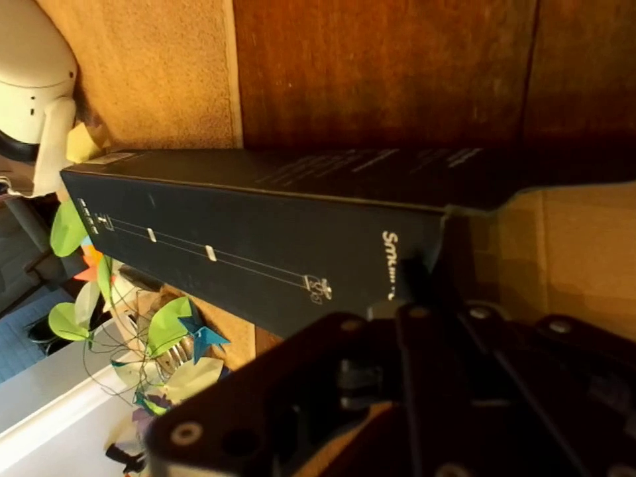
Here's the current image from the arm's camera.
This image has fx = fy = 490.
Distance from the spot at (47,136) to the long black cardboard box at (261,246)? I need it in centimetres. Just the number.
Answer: 36.3
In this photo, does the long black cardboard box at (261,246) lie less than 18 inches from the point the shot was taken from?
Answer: Yes
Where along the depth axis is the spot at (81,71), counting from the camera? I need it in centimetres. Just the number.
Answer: 49.5
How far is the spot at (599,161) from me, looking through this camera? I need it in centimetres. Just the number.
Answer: 16.1
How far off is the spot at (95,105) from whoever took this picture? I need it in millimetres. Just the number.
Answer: 511
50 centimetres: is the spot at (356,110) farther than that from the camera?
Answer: No
